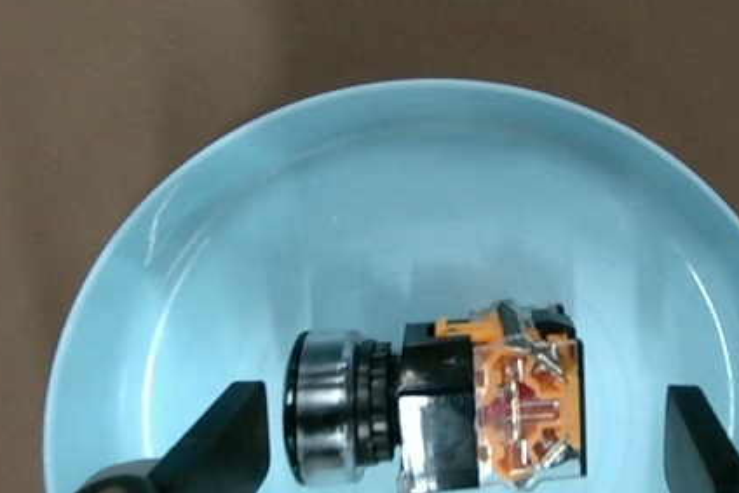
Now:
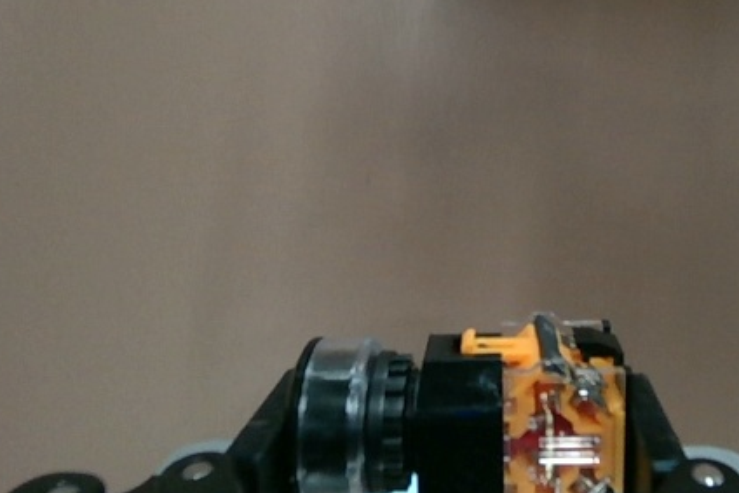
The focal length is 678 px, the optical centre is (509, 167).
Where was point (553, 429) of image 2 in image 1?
moved
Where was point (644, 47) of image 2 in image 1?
out of view
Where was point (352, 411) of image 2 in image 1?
moved
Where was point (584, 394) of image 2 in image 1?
moved
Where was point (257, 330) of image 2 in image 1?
[25, 41]
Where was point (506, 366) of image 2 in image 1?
moved
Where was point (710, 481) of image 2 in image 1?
on the gripper
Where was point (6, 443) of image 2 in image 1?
out of view
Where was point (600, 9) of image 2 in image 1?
out of view
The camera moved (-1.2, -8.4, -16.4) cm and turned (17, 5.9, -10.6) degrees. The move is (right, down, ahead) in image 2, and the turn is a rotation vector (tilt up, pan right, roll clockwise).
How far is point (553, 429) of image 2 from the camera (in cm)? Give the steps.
Match in image 1: it moved, so can't triangulate
Depth ~ 13.0 cm
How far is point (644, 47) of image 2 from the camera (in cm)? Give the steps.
Match in image 1: out of view, so can't triangulate
Depth ~ 37.5 cm
